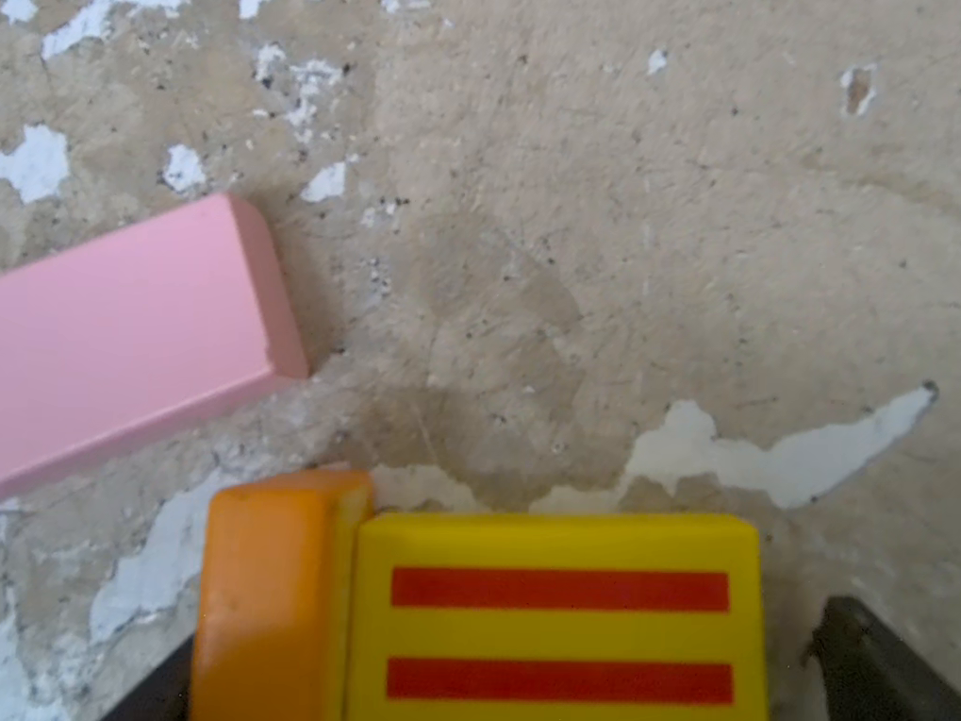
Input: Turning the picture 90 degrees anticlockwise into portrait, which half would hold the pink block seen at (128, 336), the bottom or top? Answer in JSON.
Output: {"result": "bottom"}
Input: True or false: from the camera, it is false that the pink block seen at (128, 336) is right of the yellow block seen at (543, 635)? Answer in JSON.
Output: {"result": "true"}
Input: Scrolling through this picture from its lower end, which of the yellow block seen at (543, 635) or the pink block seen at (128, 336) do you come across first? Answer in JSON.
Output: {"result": "the yellow block"}
